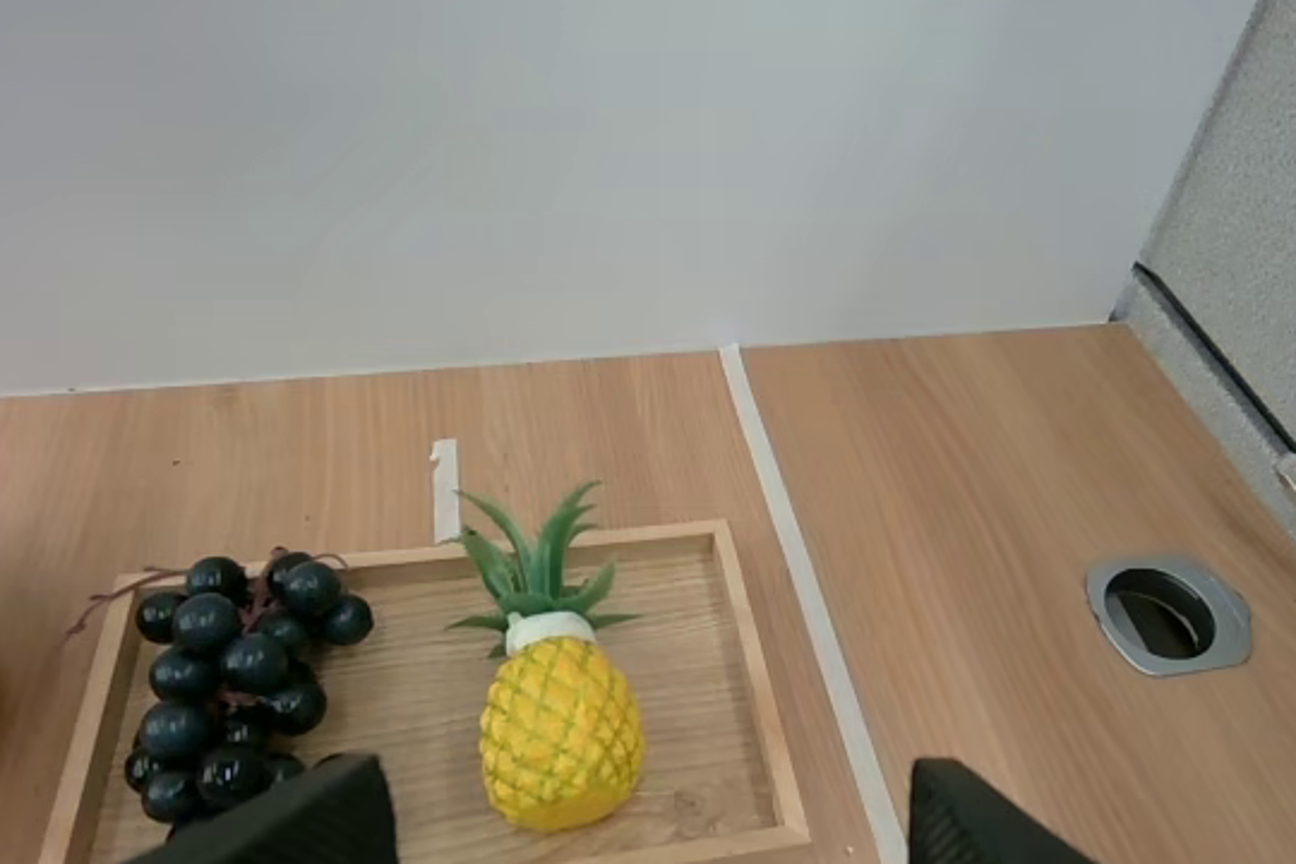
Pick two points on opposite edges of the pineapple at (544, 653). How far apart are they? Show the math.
Physical span ~ 11.0 cm
Endpoints: (535, 540), (559, 829)
Span in pixels = sqrt((559 - 535)**2 + (829 - 540)**2) = 290 px
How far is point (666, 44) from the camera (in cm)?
41.9
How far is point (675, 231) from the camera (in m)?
0.494
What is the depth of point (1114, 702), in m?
0.421
